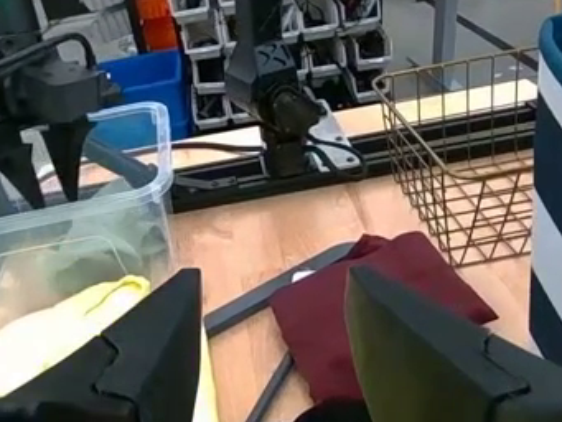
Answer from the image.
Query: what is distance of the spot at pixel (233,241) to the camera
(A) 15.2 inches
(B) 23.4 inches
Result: B
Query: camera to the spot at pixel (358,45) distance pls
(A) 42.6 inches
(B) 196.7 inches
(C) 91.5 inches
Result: C
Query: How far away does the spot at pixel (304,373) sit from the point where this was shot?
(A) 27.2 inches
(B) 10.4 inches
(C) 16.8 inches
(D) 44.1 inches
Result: C
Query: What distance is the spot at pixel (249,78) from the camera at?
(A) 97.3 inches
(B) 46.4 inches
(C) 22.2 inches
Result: C
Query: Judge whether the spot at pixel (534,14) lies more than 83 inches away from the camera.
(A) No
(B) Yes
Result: B
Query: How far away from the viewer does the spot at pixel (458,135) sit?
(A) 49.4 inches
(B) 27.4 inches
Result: B
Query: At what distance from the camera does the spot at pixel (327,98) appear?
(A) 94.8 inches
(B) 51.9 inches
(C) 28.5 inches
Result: A
